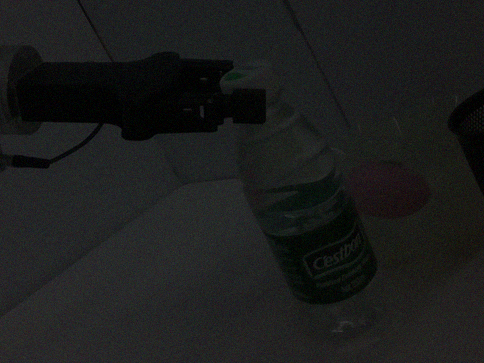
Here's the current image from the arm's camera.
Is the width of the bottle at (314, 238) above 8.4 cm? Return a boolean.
False

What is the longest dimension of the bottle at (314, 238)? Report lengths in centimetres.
18.4 cm.

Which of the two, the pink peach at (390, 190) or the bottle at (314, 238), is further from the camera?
The pink peach.

